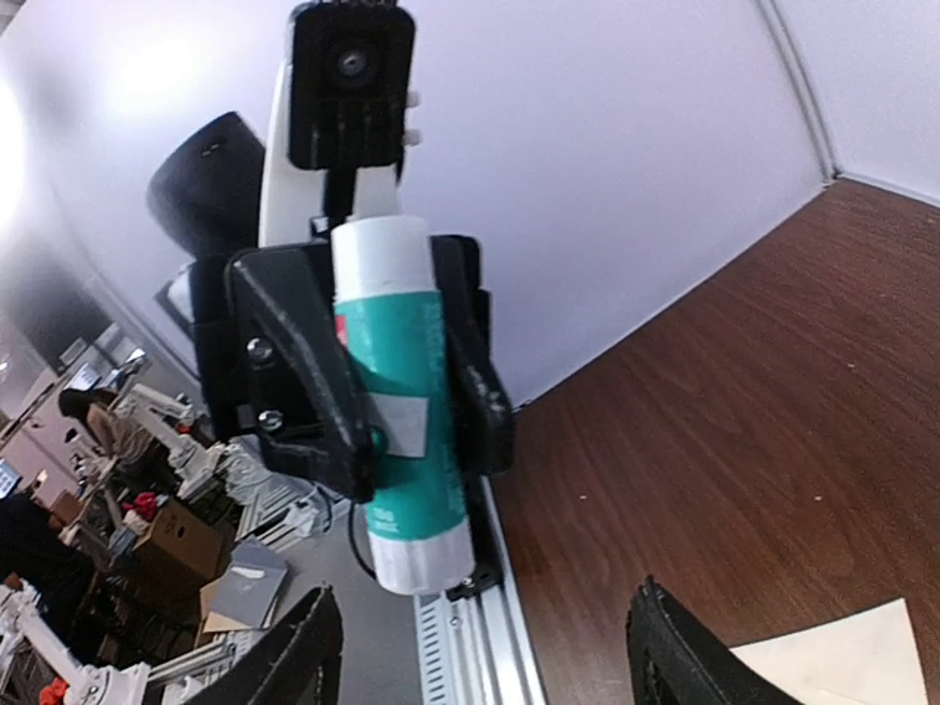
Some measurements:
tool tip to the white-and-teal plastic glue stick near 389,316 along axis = 0.03 m
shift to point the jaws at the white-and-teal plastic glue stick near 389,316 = 0.02 m to the left, 0.05 m up
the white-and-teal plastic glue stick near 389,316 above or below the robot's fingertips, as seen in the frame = above
